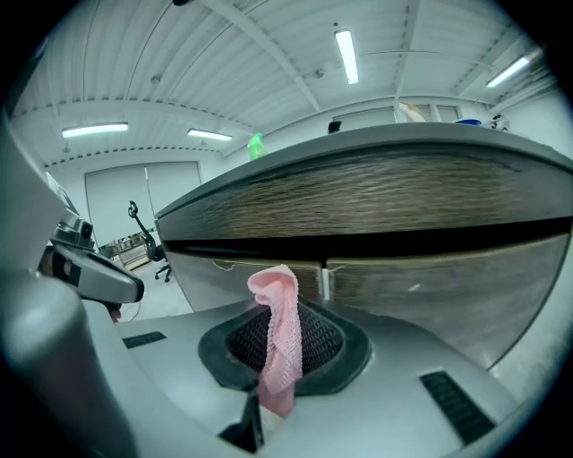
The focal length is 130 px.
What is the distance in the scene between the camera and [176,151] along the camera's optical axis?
124.08 inches

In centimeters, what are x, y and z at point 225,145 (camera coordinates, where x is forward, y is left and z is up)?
(404.4, 213.2, 291.7)

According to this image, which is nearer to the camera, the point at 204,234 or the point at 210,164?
the point at 204,234

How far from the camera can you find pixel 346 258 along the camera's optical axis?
0.340ft

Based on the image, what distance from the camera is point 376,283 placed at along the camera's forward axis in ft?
0.308

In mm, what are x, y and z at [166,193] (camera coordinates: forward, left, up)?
(3131, 3478, 1036)

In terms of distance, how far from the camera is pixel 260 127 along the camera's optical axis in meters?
3.492

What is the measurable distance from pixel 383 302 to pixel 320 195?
0.350ft

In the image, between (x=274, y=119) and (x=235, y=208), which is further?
(x=274, y=119)

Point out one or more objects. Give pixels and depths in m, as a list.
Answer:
- pink cloth [278,332]: 0.081 m

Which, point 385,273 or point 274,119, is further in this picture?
point 274,119

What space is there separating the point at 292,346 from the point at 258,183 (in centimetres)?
12.5

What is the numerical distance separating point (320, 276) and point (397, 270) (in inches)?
2.47

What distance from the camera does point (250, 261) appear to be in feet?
0.479

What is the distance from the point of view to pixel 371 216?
0.079m

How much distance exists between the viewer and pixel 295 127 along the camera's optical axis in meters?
3.280

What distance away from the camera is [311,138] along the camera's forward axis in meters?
3.223

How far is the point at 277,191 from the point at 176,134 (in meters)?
4.370
